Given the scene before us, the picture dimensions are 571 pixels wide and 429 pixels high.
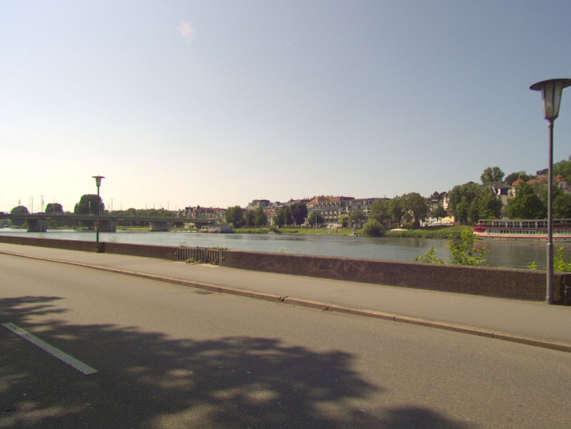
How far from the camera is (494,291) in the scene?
27.6 ft

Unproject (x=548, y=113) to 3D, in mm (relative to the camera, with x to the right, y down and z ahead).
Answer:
(5030, -1872, 7688)

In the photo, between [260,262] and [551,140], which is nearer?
[551,140]

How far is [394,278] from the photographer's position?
33.0ft

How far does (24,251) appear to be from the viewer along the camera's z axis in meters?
26.0

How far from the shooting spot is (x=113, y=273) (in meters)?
13.9

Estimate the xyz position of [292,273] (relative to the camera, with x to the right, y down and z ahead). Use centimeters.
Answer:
(23, 174, 1239)

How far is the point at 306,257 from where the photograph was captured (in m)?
12.1

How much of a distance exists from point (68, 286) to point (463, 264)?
9.77 meters

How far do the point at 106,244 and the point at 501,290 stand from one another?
1891 centimetres

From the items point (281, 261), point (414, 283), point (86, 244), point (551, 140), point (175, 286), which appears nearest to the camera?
point (551, 140)

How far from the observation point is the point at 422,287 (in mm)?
9523

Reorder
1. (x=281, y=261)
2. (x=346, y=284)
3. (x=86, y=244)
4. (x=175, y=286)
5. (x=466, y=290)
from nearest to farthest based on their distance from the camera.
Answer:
(x=466, y=290), (x=346, y=284), (x=175, y=286), (x=281, y=261), (x=86, y=244)

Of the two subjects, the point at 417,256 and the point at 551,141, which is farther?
the point at 417,256

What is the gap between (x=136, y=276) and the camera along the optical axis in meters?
12.9

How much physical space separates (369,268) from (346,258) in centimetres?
88

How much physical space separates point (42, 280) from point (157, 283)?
11.2 ft

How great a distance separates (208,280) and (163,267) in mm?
4189

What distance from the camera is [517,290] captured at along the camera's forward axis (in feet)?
26.9

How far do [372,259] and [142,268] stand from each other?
844 centimetres

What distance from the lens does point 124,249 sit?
19916 mm

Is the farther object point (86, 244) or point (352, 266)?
point (86, 244)

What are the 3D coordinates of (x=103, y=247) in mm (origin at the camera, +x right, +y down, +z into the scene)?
(-9500, 1665, 21629)
